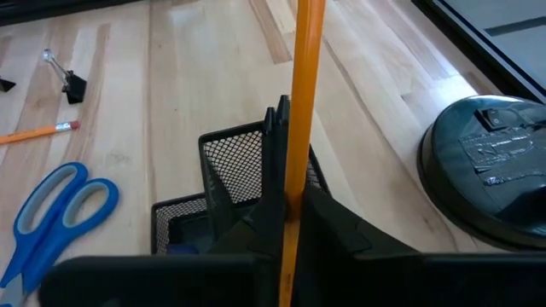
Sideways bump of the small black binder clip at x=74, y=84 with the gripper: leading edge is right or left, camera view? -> Left.
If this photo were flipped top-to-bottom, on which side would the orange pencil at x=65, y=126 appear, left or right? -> Left.
